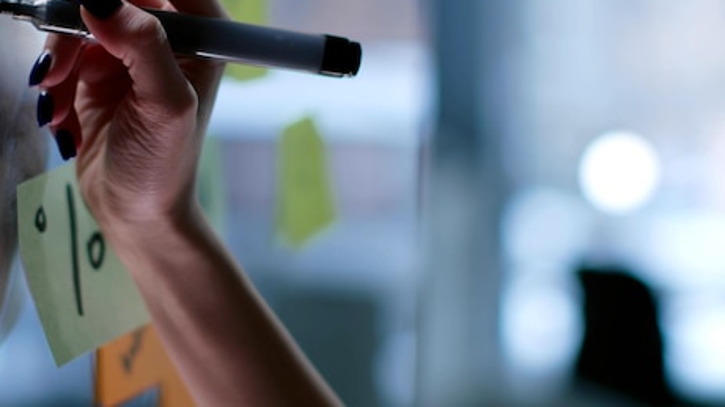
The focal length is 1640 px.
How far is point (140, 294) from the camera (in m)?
0.693
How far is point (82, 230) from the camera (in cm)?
65.8
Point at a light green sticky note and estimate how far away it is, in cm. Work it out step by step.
Pixel: (73, 267)
Edges: (40, 176), (99, 344)
Apparent span = sqrt((99 - 40)^2 + (344 - 176)^2) = 178 px
Real span ≈ 7.0 cm
Distance = focal length * real span / apparent span = 1640 * 7.0 / 178 = 64.5 cm
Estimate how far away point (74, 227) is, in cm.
65.1
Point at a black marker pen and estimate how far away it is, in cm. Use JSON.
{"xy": [211, 38], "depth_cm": 59.8}
